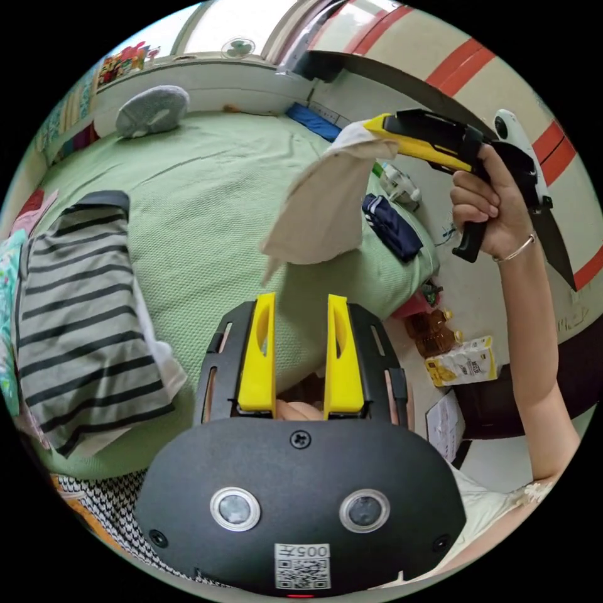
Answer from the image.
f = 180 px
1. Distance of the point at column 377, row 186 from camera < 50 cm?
No.
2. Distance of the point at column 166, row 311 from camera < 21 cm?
No.
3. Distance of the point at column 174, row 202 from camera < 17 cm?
No.
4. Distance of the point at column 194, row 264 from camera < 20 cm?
No.
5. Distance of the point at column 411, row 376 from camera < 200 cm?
Yes.
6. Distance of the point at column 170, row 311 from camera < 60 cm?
Yes.
